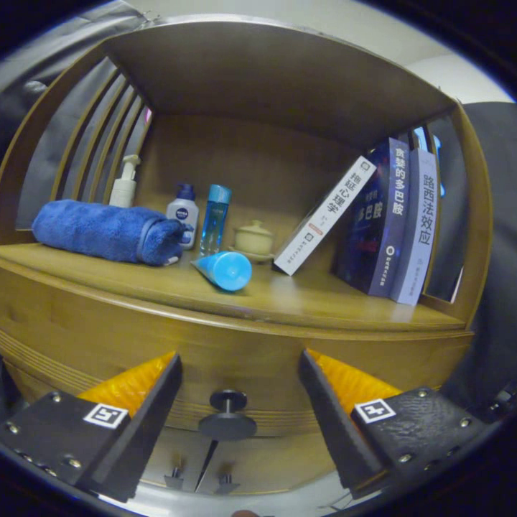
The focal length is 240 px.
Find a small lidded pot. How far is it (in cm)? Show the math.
Pixel: (253, 238)
Edges: (235, 237), (273, 237)
Span in pixels = 273 - 235 = 38 px
True span ≈ 6.4 cm
Distance = focal length × true span / span in pixels = 240 × 6.4 / 38 = 40.4 cm
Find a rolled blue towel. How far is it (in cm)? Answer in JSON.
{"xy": [106, 230], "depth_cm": 19.6}
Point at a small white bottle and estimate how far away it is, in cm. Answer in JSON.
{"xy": [184, 212], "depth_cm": 39.6}
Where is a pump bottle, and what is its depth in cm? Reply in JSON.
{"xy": [125, 185], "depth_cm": 35.7}
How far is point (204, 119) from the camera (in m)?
0.422
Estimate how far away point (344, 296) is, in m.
0.239
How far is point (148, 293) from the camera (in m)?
0.144
